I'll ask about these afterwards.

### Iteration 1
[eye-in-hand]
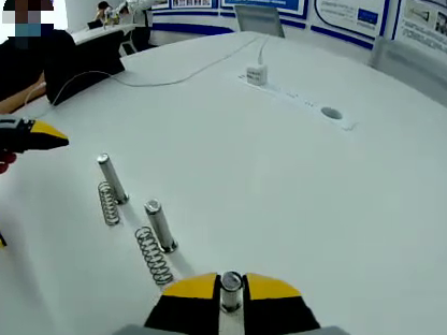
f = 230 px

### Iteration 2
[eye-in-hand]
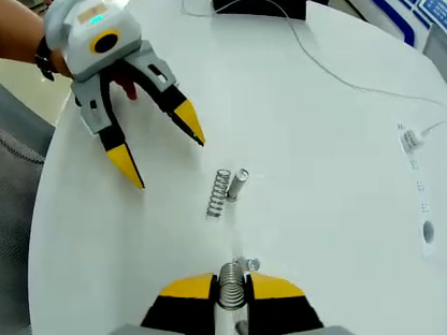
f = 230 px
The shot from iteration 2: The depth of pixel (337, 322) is 19.8 centimetres.
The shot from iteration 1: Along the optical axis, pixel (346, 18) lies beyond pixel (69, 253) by 125.1 centimetres.
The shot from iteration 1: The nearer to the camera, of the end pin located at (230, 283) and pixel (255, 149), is the end pin located at (230, 283).
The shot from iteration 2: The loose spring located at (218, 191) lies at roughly 24.8 centimetres from the camera.
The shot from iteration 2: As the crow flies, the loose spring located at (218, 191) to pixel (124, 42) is 18.3 centimetres.
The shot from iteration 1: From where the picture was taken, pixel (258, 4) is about 196.4 centimetres away.
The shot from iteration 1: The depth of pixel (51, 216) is 19.8 centimetres.
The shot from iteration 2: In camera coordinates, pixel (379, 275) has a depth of 22.6 centimetres.
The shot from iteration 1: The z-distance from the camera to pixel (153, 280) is 16.0 centimetres.
